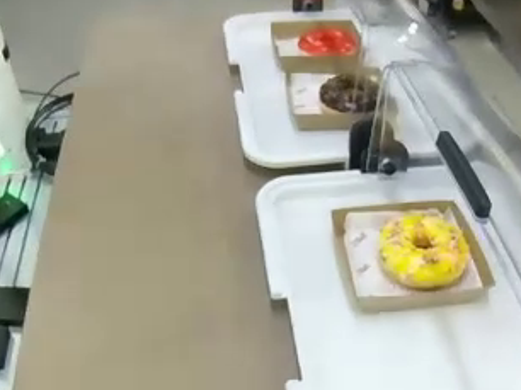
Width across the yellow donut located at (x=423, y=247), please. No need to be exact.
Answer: 9 cm
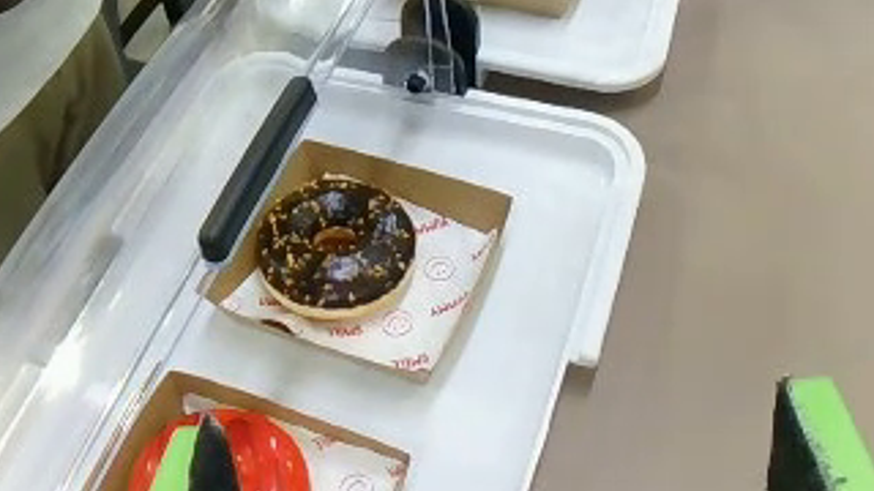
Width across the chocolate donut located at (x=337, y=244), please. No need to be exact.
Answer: 9 cm
